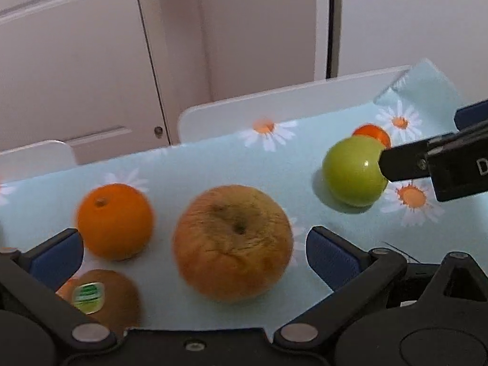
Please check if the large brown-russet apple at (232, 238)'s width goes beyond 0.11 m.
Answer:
nope
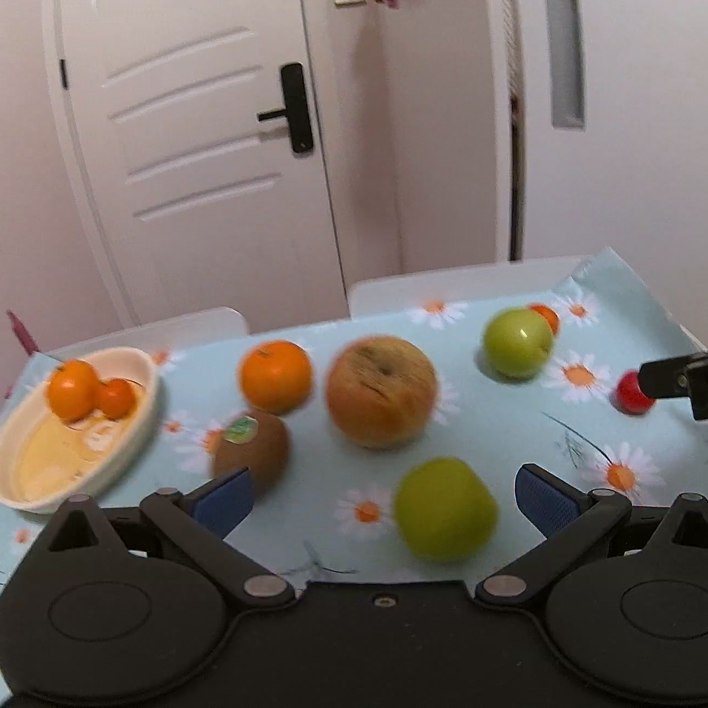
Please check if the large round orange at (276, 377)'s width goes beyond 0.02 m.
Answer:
yep
